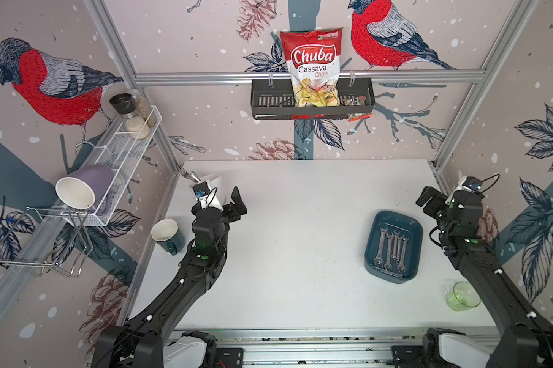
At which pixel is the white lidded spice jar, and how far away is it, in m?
(137, 127), 0.843 m
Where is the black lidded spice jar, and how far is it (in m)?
(124, 103), 0.798 m
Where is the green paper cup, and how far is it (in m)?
(165, 231), 0.934 m
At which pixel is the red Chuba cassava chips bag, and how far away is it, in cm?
(313, 57), 81.6 cm
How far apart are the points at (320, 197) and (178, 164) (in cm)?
67.6
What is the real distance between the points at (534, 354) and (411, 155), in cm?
95.5
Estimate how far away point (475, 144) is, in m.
1.05
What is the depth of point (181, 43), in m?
0.90
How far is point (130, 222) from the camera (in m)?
0.96
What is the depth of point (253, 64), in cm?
95.3
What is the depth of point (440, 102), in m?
1.07
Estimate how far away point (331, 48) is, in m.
0.82
